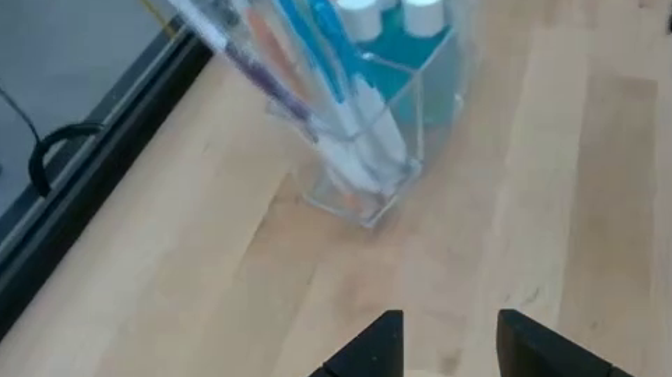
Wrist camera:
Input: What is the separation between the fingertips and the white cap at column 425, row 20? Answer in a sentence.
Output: The gap from the gripper tips to the white cap at column 425, row 20 is around 0.197 m.
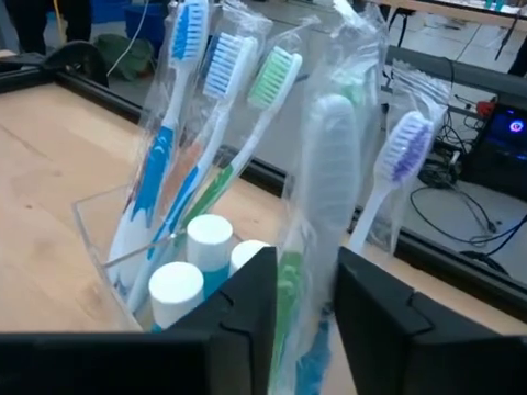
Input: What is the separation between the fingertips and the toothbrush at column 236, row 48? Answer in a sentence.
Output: The gap from the gripper tips to the toothbrush at column 236, row 48 is around 0.102 m.
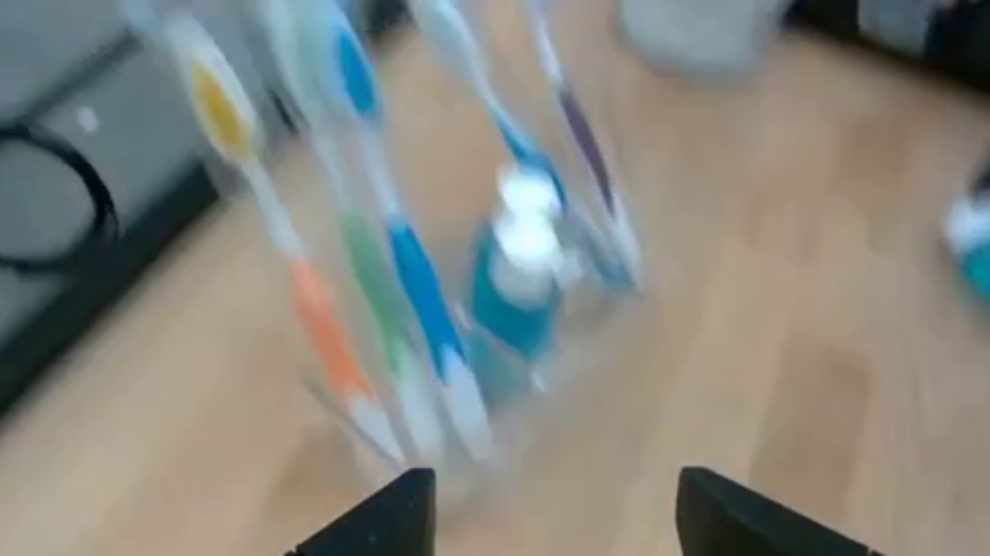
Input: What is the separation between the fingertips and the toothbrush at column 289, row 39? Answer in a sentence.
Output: The gap from the gripper tips to the toothbrush at column 289, row 39 is around 0.143 m.
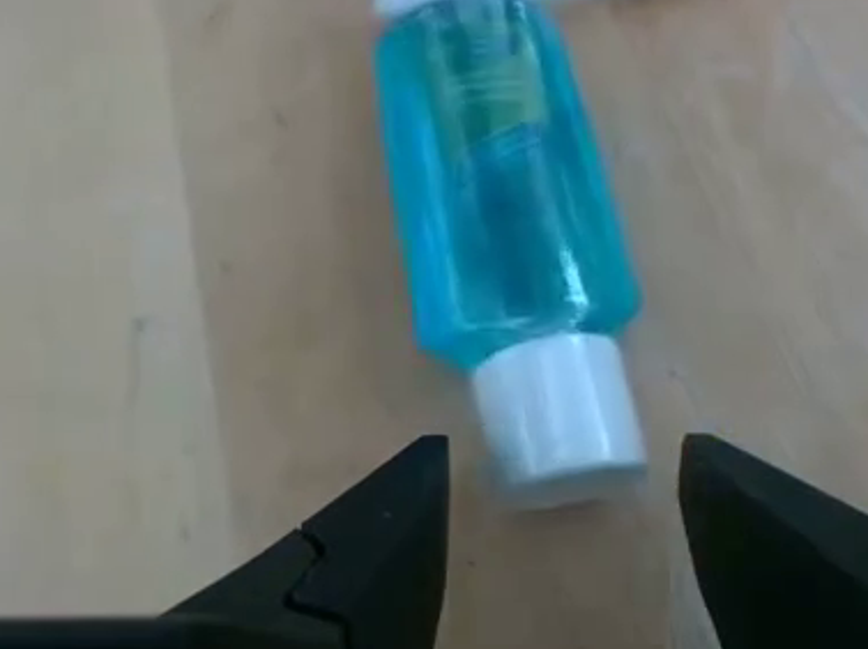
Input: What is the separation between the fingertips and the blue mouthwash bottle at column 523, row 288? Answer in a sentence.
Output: The gap from the gripper tips to the blue mouthwash bottle at column 523, row 288 is around 0.026 m.
